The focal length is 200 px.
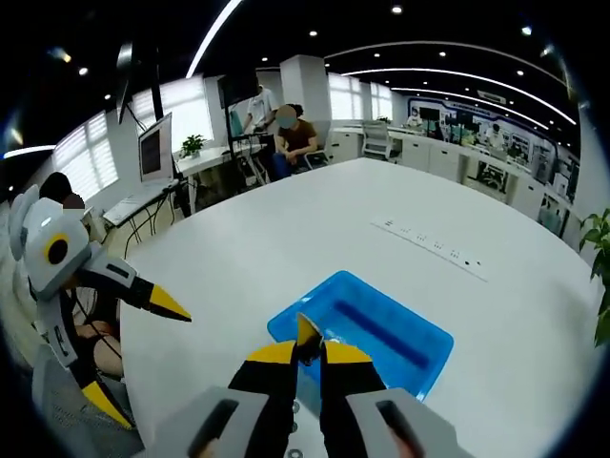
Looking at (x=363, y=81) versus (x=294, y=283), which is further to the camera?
(x=363, y=81)

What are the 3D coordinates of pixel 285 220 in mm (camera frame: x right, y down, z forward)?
(-54, -47, 478)

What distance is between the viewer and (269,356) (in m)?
0.079

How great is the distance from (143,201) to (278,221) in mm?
452

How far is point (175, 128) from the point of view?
2892mm

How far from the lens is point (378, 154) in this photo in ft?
7.340

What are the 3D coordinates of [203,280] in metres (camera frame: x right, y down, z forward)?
(-0.193, 0.073, 0.332)

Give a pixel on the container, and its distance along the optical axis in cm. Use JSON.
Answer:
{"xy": [400, 334], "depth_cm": 20.4}

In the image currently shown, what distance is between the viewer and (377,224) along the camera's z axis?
43.4 cm

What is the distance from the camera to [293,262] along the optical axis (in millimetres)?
354

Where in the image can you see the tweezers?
(307, 329)

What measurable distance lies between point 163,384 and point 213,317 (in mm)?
137

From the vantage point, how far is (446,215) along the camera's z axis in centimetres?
44.8

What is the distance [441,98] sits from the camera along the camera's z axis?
314.8cm

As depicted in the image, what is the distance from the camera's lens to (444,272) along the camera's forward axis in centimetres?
29.4

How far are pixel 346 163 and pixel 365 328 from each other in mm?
810

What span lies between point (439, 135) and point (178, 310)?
4451mm

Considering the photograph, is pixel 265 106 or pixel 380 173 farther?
pixel 265 106

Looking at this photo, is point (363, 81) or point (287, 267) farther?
point (363, 81)
